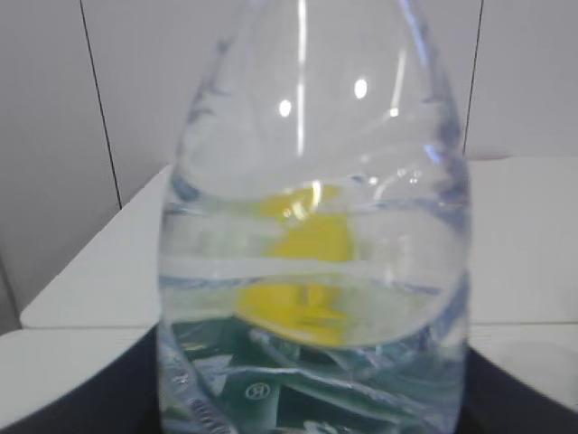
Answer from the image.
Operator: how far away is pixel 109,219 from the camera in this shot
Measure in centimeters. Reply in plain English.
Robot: About 103 centimeters from the camera.
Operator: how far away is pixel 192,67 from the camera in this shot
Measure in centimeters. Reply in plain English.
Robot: About 90 centimeters from the camera.
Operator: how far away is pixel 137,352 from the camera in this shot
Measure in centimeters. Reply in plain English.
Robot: About 9 centimeters from the camera.
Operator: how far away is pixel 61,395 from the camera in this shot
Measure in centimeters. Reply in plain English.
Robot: About 39 centimeters from the camera.
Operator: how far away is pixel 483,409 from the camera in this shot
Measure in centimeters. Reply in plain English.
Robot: About 7 centimeters from the camera.
